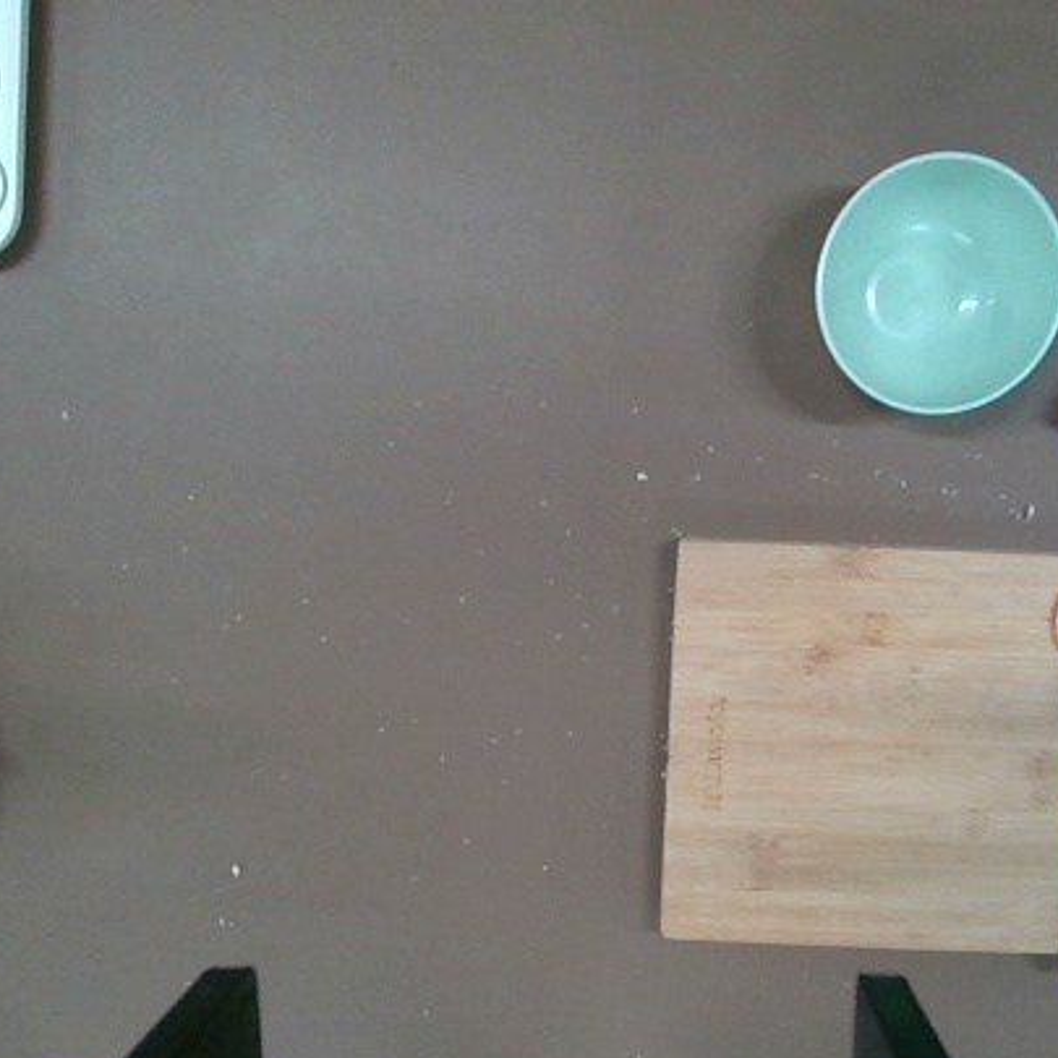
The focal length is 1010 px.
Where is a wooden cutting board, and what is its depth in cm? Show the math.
Position in the image: (879, 711)
Edge pixels: (960, 949), (978, 552)
Size in the image = sqrt((978 - 960)^2 + (949 - 552)^2) = 397 px
Real size ≈ 23.6 cm
Depth = focal length * real size / size in the image = 1010 * 23.6 / 397 = 60.0 cm
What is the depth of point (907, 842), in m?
0.581
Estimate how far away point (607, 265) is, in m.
0.530
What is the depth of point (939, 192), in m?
0.485
